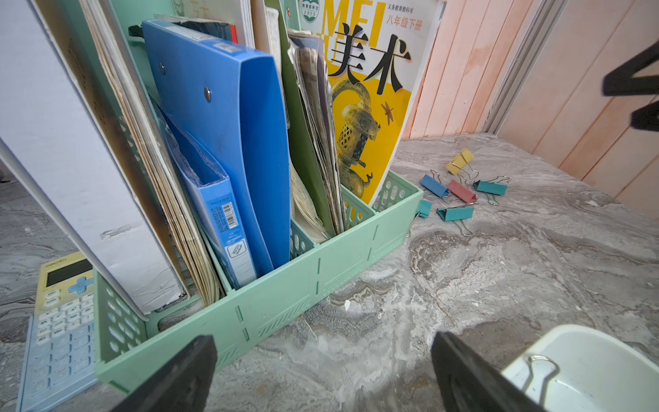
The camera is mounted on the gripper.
Question: If I draw an arrow from the gripper to the pink clip at <456, 187>, does it point left or right?
Answer: Right.

Question: If the camera pans steadily, which direction, left or right, keeps the pink clip at <456, 187> in view the longest?
Answer: Right.

Question: For the blue folder at <216, 79> to stay on its side of the gripper but get farther away, must it move right or left in the camera's view?
Answer: Left.

Question: If a photographer sorted just the blue folder at <216, 79> and the pink clip at <456, 187> into near and far layers, would the blue folder at <216, 79> go in the foreground or the background?
Answer: The foreground.

Question: To protect a centred gripper from the blue folder at <216, 79>, on which side should a bumper pad go, right or left?
Answer: Left.

